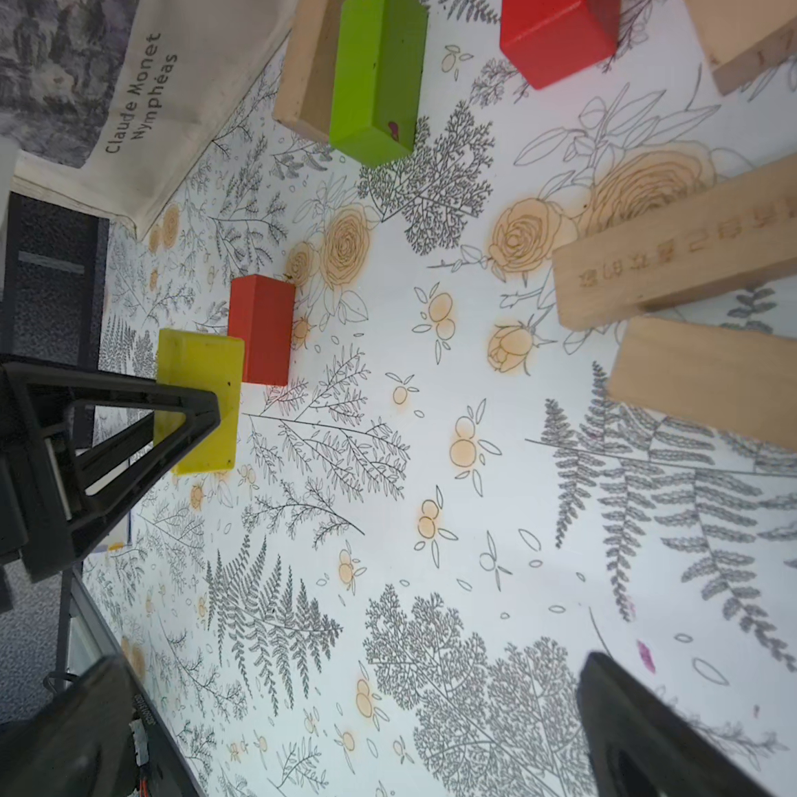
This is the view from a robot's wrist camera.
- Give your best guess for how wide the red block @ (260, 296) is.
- 0.037 meters.
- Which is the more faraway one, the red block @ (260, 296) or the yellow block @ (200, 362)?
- The red block.
